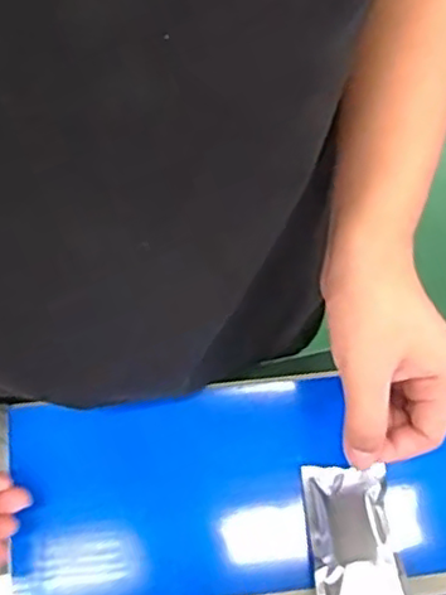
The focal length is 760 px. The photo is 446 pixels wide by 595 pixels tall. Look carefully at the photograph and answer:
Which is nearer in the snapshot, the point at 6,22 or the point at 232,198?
the point at 6,22

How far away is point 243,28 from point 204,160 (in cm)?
6.7

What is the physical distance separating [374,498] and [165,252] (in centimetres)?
23.9

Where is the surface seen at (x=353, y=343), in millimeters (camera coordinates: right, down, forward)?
(71, 25, 413)

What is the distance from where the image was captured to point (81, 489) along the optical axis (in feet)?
1.729

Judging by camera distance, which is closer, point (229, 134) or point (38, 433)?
point (229, 134)

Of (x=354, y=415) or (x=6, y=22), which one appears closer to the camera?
(x=6, y=22)

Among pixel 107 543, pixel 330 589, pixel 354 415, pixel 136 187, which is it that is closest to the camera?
pixel 136 187

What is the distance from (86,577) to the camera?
49.7 centimetres

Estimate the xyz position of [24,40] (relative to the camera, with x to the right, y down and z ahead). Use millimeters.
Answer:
(-59, -77, 231)

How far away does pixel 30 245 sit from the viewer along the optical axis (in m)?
0.316

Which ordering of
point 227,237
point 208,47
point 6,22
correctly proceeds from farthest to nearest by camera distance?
1. point 227,237
2. point 208,47
3. point 6,22

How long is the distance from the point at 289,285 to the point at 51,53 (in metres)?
0.312

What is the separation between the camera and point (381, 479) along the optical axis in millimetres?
500

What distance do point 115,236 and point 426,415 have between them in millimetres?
207

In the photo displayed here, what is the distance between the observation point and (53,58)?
0.784 feet

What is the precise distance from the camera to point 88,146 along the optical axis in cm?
27.8

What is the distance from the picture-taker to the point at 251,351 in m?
0.554

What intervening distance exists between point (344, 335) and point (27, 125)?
22.0 cm

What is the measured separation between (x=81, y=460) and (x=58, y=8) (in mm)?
375

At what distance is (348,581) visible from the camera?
1.501 ft

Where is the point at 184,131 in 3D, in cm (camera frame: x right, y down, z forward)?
(-1.4, -6.2, 28.4)

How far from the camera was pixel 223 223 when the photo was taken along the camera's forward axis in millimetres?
349
